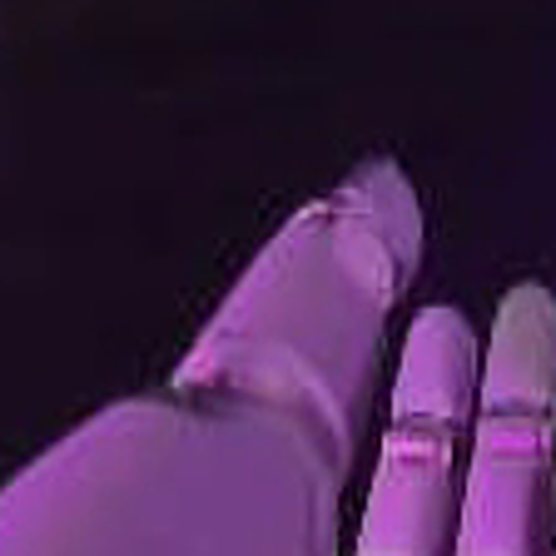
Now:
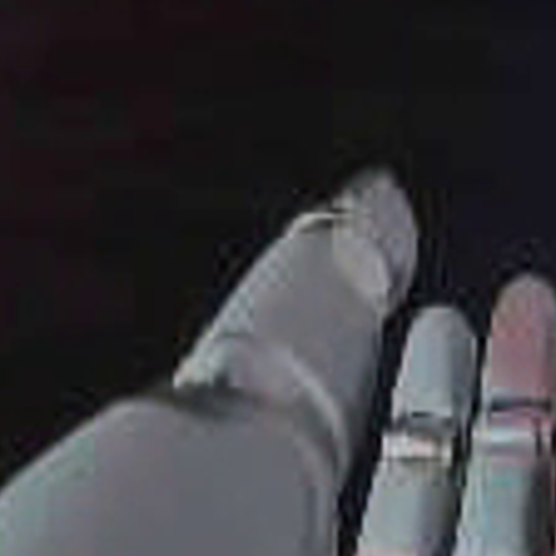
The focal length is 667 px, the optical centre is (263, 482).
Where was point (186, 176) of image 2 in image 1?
[174, 151]
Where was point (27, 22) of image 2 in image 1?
[11, 13]
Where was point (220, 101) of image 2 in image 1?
[207, 75]
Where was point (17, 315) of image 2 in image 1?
[8, 303]
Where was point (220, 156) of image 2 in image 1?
[208, 129]
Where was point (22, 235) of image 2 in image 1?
[11, 224]
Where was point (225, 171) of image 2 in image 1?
[214, 143]
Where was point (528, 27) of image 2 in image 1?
out of view
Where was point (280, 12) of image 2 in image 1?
out of view
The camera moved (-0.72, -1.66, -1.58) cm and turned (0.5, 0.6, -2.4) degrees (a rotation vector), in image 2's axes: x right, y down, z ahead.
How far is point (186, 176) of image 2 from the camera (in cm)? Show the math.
Same point in image 1: (174, 151)
Lens distortion: too large to triangulate
Depth by eye ≈ 74.9 cm
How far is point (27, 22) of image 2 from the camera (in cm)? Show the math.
Same point in image 1: (11, 13)
Lens distortion: too large to triangulate
Depth by eye ≈ 97.5 cm
